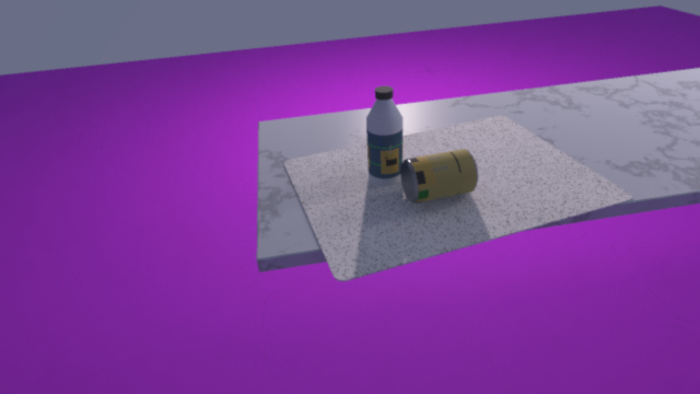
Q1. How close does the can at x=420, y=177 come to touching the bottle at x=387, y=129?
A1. 1.9 centimeters.

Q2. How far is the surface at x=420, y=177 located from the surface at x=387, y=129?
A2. 10.1 centimeters.

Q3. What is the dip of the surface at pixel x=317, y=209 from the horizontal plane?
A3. 0 deg.

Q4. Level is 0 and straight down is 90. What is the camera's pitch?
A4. 34 deg.

